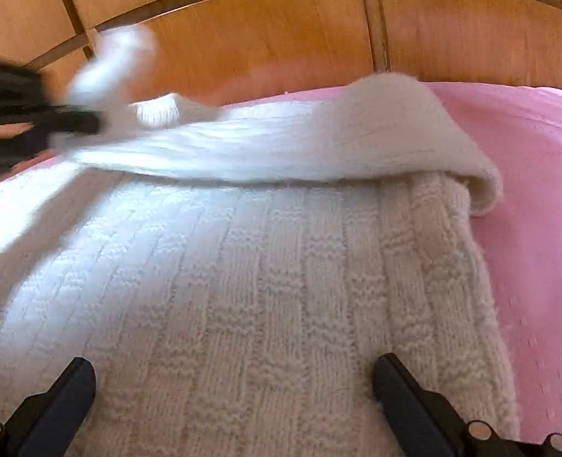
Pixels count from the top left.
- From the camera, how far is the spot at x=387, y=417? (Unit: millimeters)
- about 100 millimeters
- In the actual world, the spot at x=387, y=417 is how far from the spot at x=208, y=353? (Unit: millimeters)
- about 77 millimeters
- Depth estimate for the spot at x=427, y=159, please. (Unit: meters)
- about 0.179 meters
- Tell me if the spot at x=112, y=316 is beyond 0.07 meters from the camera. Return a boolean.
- true
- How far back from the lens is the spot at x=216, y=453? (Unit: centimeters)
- about 10.0 centimeters
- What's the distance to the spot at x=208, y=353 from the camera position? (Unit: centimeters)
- about 13.2 centimeters
